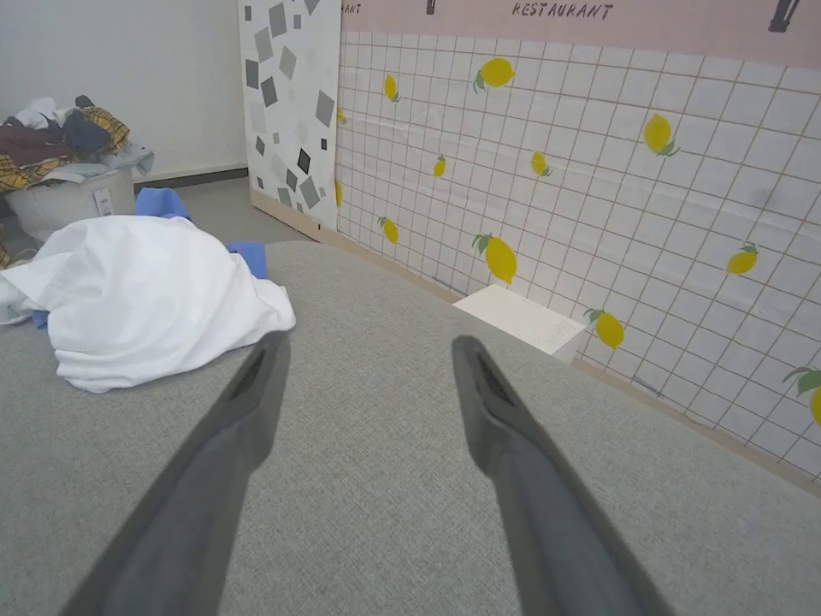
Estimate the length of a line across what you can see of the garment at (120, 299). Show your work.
True span ≈ 21.5 cm
Endpoints: (43, 331), (261, 244)
Span in pixels = √((261 − 43)² + (331 − 244)²) = 235 px
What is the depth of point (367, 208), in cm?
121.1
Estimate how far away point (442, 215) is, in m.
1.02
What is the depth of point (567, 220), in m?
0.81
